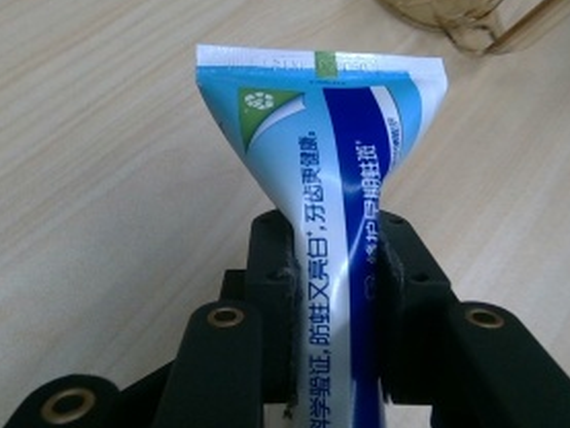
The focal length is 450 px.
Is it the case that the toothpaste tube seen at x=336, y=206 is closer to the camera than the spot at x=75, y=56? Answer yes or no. yes
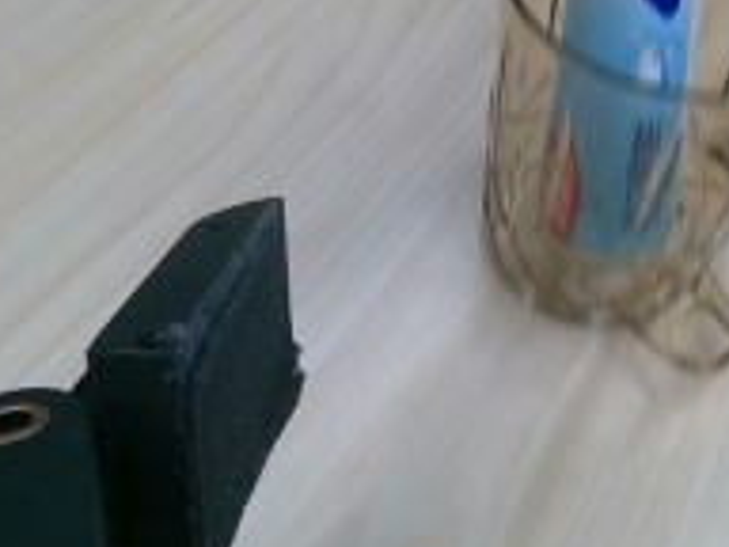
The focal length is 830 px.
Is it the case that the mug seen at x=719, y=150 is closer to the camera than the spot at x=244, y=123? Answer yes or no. yes
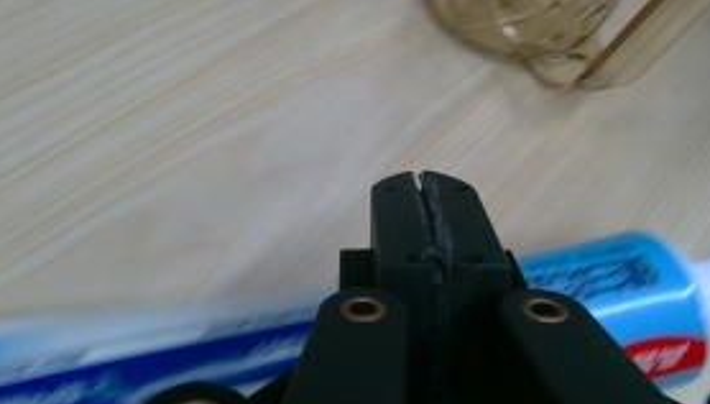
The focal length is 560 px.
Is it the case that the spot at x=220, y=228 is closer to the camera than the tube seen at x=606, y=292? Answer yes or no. no
